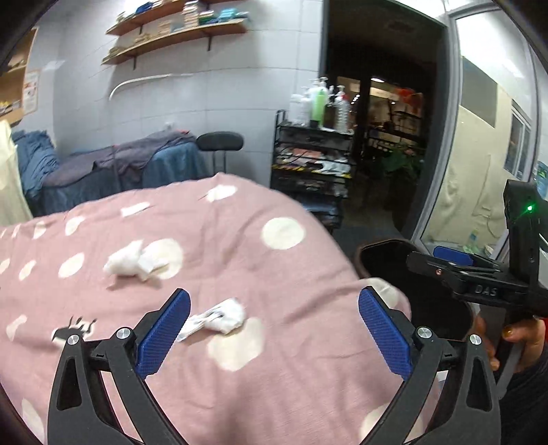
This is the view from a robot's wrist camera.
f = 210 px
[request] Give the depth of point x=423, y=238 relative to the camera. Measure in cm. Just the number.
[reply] 148.7
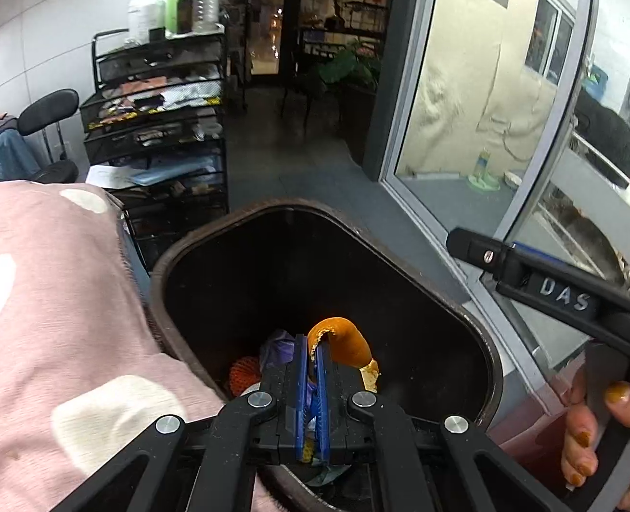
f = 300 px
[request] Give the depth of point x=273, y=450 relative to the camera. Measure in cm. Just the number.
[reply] 6.5
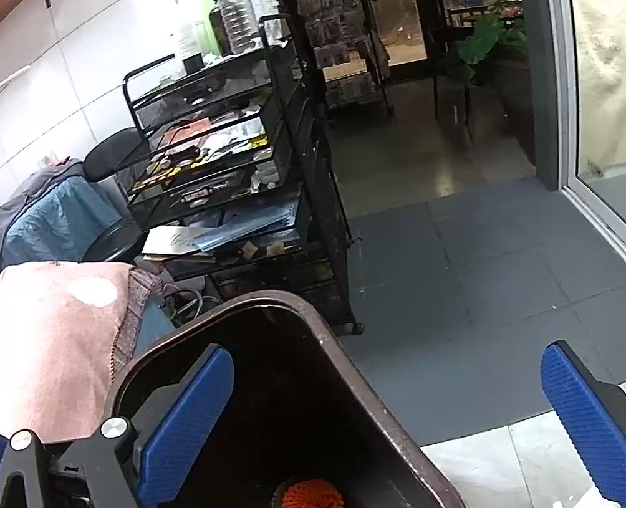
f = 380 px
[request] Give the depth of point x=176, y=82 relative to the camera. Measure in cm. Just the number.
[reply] 72.1
